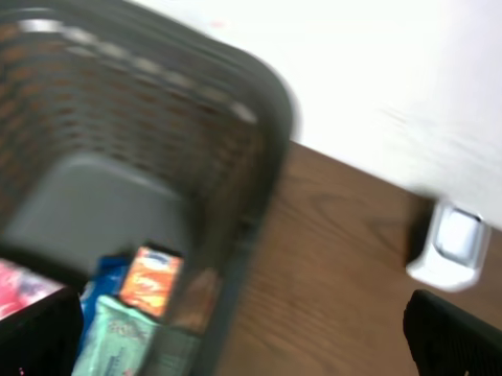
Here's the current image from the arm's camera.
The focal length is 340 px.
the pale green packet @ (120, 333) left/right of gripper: left
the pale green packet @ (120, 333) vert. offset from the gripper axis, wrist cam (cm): 23.5 down
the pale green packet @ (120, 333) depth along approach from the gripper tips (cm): 19.2
